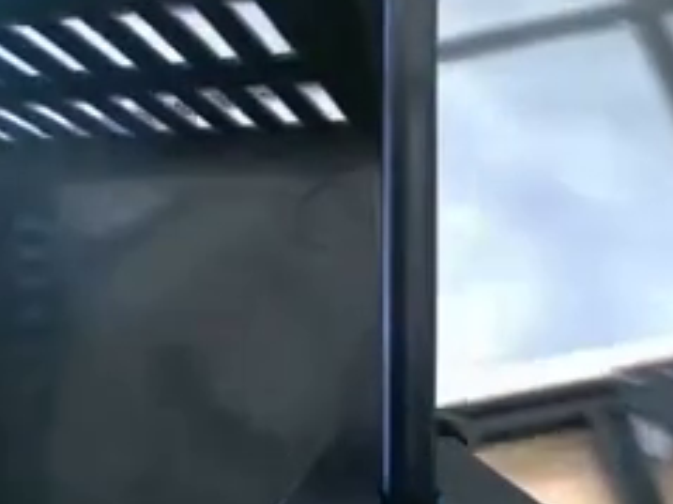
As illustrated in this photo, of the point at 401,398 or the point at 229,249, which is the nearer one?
the point at 401,398

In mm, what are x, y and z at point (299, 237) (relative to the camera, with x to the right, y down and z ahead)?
(-6, -2, 157)

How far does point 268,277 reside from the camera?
158mm

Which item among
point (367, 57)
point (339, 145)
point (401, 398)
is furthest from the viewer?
point (339, 145)

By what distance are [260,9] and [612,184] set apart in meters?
1.701

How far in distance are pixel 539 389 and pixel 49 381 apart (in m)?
0.359

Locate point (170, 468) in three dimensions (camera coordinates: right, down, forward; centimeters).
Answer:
(-3.0, 3.9, 16.0)

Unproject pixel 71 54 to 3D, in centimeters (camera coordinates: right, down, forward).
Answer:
(-3.7, -2.7, 12.6)

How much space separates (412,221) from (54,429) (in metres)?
0.103

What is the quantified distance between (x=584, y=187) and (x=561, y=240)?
132 millimetres

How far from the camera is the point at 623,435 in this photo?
0.459 m

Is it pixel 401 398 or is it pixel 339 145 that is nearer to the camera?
pixel 401 398

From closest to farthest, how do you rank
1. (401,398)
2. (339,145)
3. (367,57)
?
(401,398) < (367,57) < (339,145)

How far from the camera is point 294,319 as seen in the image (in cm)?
15.7

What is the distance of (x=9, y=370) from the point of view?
16.5 cm

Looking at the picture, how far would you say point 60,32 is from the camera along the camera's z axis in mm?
118

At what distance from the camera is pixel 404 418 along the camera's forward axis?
85mm

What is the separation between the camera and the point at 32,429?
0.164m

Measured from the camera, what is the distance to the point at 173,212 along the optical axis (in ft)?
0.529

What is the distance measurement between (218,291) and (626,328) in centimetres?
147.4

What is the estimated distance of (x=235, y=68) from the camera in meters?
0.130

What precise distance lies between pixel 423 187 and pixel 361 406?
7.5 cm
